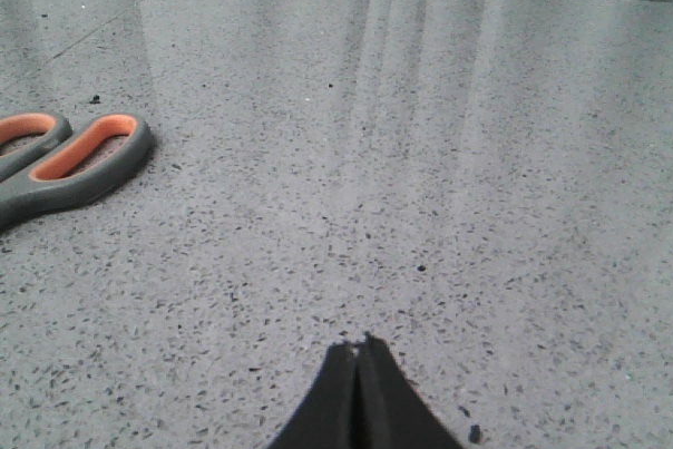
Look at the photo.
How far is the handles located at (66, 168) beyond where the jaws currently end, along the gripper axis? Estimated 0.144 m.
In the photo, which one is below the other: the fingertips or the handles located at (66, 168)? The fingertips appear below the handles located at (66, 168) in the photo.
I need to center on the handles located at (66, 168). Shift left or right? From what I can see, left.
